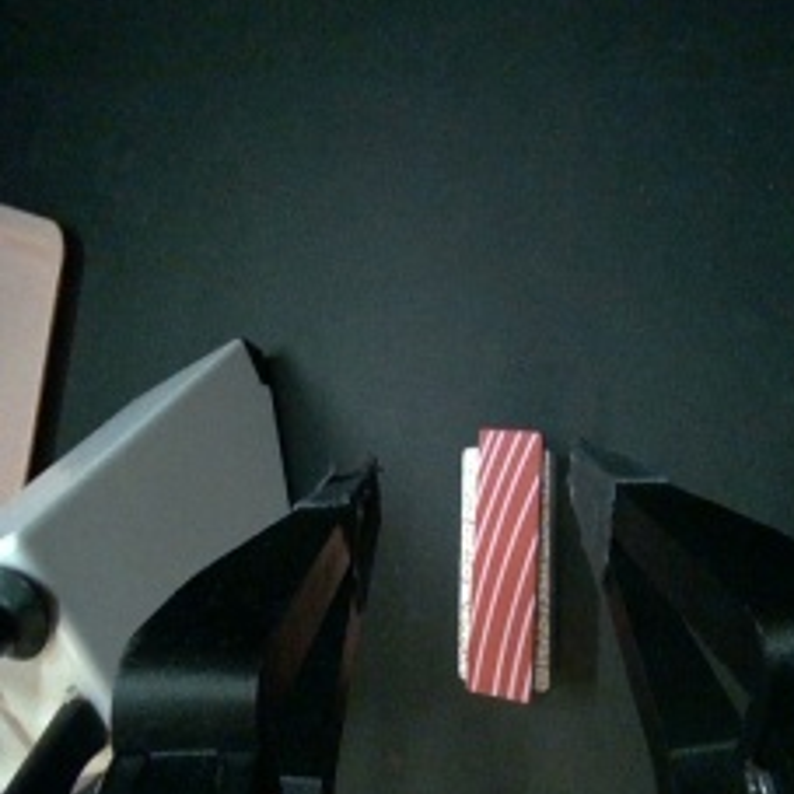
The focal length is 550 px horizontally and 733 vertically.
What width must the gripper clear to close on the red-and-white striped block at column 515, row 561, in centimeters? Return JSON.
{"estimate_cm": 2.0}

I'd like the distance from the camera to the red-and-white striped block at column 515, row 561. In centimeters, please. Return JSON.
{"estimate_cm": 18.8}

